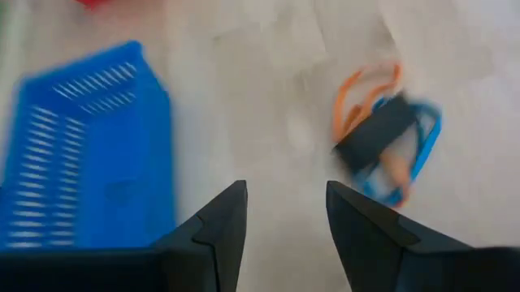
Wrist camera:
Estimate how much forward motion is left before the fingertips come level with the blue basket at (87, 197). About 97 mm
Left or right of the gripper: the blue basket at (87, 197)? Left
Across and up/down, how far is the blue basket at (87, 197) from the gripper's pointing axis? 158 mm left, 61 mm down
